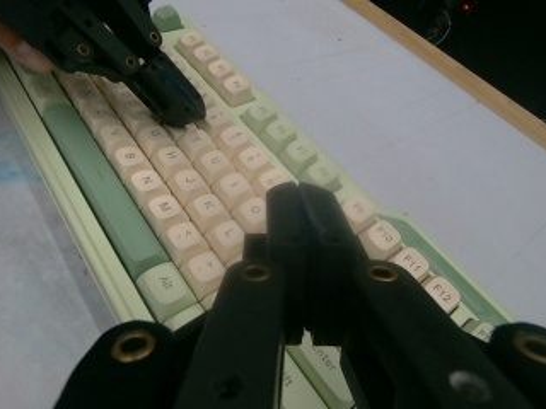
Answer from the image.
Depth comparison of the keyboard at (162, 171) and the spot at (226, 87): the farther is the spot at (226, 87).
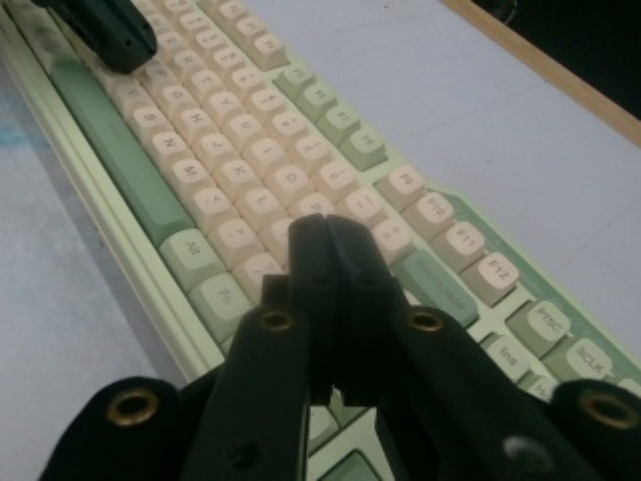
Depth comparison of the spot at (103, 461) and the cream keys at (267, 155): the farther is the cream keys at (267, 155).
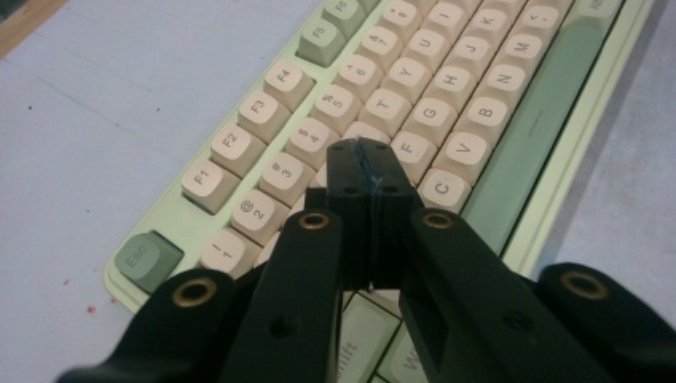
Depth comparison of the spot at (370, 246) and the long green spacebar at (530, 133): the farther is the long green spacebar at (530, 133).
